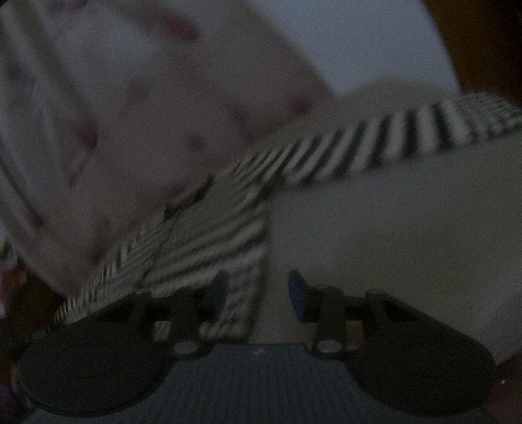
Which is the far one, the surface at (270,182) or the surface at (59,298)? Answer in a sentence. Checking the surface at (270,182) against the surface at (59,298), the farther from the camera turns out to be the surface at (59,298).
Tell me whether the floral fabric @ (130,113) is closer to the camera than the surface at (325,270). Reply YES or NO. NO
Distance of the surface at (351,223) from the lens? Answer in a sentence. The photo places the surface at (351,223) at a depth of 189 mm.
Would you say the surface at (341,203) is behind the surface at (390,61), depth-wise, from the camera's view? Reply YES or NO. NO
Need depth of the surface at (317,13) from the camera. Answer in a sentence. From where the picture was taken, the surface at (317,13) is about 424 mm away.
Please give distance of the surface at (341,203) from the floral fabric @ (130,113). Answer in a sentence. The surface at (341,203) and the floral fabric @ (130,113) sit about 658 mm from each other.
